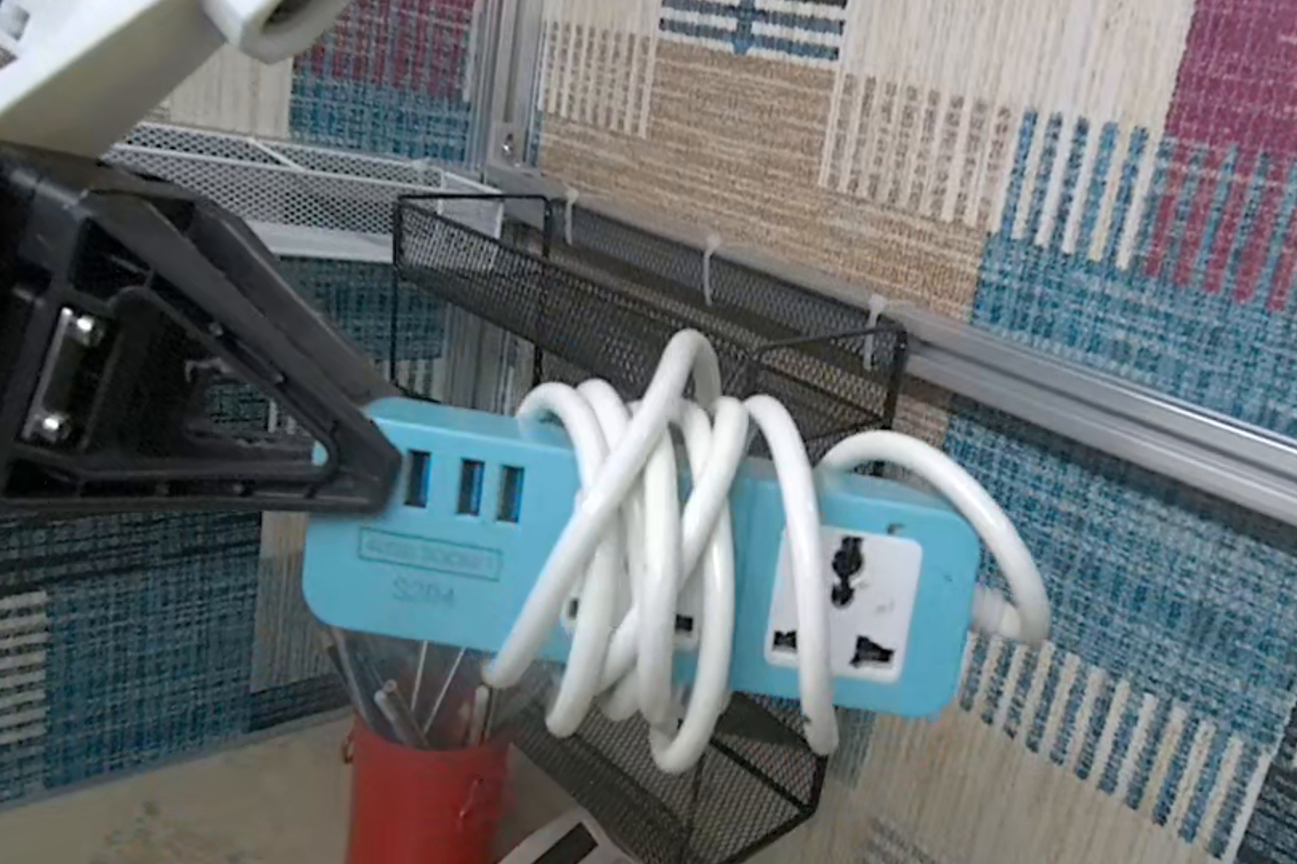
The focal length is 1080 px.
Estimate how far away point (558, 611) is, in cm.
24.8
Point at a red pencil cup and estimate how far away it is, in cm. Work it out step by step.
Position in the image: (427, 802)
Edges: (351, 822), (494, 837)
Span in the image = sqrt((494 - 351)**2 + (837 - 822)**2) = 144 px
Physical span ~ 8.4 cm
Distance from the camera = focal length * physical span / span in the image = 1080 * 8.4 / 144 = 63.0 cm
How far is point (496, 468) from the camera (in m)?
0.26
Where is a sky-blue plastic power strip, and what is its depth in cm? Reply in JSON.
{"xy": [427, 568], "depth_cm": 26.0}
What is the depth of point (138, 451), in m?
0.24
